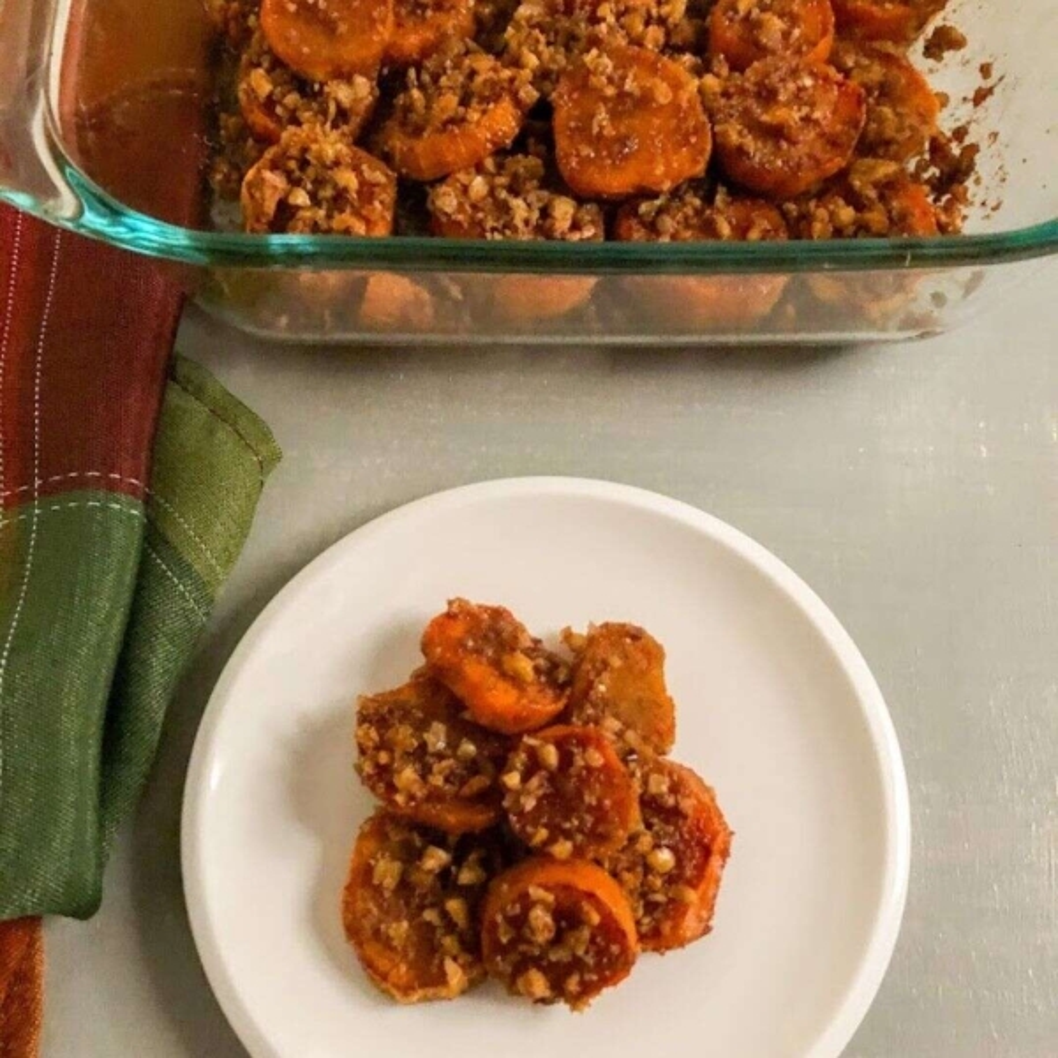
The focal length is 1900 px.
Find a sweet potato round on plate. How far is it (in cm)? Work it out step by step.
Location: (674, 856)
Edges: (669, 949), (678, 764)
Apparent span = sqrt((678 - 669)^2 + (949 - 764)^2) = 185 px
True span: about 5.0 cm
Distance from the camera = focal length * true span / apparent span = 1900 * 5.0 / 185 = 51.4 cm
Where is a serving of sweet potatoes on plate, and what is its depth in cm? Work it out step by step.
Location: (526, 815)
Edges: (459, 995), (572, 632)
Apparent span = sqrt((572 - 459)^2 + (995 - 632)^2) = 380 px
True span: about 10.3 cm
Distance from the camera = focal length * true span / apparent span = 1900 * 10.3 / 380 = 51.5 cm
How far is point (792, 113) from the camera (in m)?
0.55
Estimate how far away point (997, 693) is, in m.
0.58
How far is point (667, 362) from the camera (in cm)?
60.9
